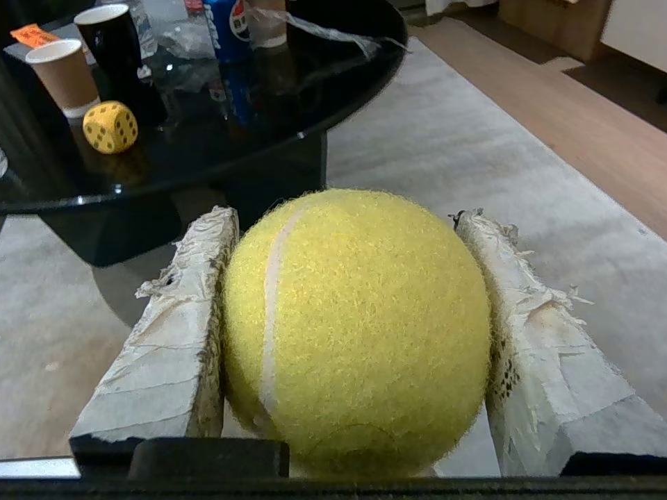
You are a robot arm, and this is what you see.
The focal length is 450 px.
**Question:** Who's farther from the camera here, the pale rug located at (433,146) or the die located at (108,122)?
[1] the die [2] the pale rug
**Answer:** 2

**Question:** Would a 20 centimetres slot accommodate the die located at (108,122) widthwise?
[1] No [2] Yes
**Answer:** 2

